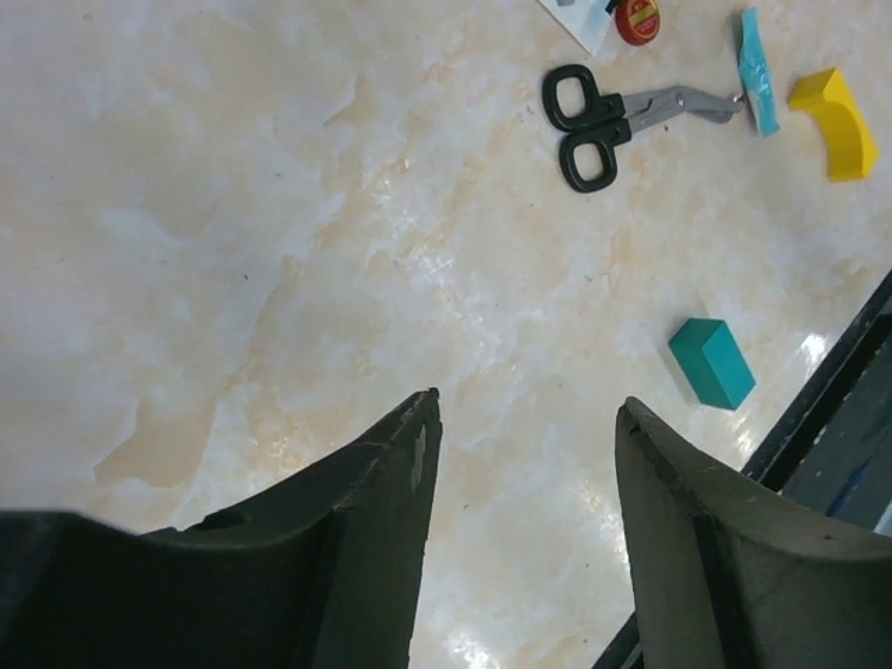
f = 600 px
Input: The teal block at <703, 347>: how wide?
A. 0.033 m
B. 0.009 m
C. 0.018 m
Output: A
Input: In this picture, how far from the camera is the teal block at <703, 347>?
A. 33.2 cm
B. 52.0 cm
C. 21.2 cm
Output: A
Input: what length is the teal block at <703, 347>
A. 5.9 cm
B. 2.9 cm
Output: A
